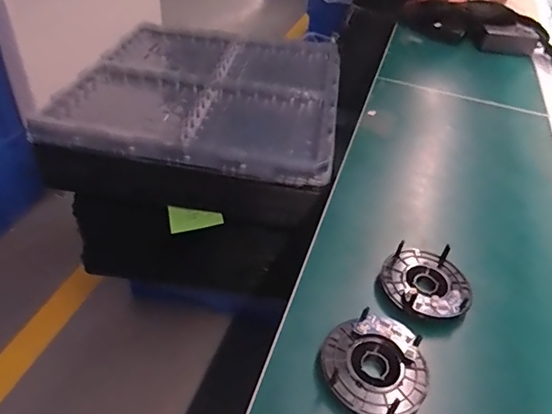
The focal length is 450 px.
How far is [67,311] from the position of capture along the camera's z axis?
133.3 cm

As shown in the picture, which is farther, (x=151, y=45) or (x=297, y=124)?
(x=151, y=45)

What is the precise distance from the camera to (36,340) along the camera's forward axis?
1263 mm

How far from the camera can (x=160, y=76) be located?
40.51 inches

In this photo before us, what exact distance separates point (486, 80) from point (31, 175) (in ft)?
4.774

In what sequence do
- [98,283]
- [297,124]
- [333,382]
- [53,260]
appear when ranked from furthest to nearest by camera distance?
1. [53,260]
2. [98,283]
3. [297,124]
4. [333,382]

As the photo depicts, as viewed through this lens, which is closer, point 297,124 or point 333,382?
point 333,382

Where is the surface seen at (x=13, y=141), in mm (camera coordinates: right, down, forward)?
(-853, -213, 1454)

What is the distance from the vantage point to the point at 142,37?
1.181 metres

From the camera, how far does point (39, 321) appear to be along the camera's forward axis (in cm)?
127.4

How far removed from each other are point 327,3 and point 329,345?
2420 mm

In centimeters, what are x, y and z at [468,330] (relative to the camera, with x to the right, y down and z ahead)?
(27.8, 17.8, 64.8)

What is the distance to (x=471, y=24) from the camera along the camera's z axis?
44.60 inches

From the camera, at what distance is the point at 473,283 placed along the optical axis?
25.92 inches

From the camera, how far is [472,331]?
2.116 ft

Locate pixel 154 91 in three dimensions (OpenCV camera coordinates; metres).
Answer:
(-0.272, -0.258, 1.000)

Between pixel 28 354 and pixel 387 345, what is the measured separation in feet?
3.803

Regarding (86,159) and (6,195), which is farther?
(6,195)

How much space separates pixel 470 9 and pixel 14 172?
1.465 meters

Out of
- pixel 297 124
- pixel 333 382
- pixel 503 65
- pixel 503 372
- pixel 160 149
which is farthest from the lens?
pixel 503 65

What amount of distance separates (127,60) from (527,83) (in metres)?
0.998

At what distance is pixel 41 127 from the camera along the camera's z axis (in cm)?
79.3

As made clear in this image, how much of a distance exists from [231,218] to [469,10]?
853 mm
